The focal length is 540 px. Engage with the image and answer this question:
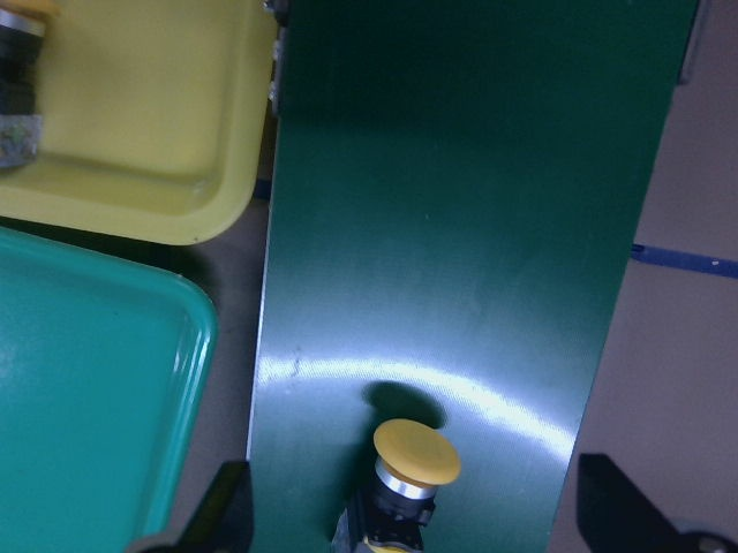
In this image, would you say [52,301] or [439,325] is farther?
[52,301]

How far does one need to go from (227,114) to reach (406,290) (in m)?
0.116

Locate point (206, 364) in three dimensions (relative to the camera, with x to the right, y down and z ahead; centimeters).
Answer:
(-8.4, 4.5, 27.4)

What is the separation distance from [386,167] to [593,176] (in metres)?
0.083

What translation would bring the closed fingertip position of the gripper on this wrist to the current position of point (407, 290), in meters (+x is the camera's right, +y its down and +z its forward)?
(0.003, -0.052, 0.065)

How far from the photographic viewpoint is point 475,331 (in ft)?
0.759

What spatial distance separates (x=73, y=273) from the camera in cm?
27.8

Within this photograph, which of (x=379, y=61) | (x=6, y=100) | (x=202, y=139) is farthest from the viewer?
(x=202, y=139)

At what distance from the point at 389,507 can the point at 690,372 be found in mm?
215

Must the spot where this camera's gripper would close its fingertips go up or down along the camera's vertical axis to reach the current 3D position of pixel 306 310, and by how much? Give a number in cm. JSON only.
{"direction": "up", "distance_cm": 4.3}

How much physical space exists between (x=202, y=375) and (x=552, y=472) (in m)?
0.178

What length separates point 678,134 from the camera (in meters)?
0.284

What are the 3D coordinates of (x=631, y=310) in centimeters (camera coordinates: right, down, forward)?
(15.0, 2.0, 30.9)

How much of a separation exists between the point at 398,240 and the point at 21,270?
0.660 ft

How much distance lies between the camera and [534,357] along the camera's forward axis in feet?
0.772

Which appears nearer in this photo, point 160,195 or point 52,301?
point 160,195

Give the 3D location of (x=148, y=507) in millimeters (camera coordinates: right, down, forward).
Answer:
(-126, 130, 302)

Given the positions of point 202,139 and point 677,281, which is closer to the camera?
point 202,139

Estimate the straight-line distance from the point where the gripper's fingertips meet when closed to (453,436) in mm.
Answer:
89

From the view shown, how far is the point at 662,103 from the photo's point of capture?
0.683 feet

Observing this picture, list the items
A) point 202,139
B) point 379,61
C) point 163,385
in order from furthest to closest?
1. point 163,385
2. point 202,139
3. point 379,61

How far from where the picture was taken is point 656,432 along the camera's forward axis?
33.3cm

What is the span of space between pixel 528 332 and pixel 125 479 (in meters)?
0.247

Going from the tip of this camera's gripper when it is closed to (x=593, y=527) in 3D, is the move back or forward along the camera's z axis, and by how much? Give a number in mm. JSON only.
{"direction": "back", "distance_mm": 26}

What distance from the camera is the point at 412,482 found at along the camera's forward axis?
0.215m

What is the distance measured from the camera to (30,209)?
0.243 meters

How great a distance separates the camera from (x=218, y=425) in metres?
0.312
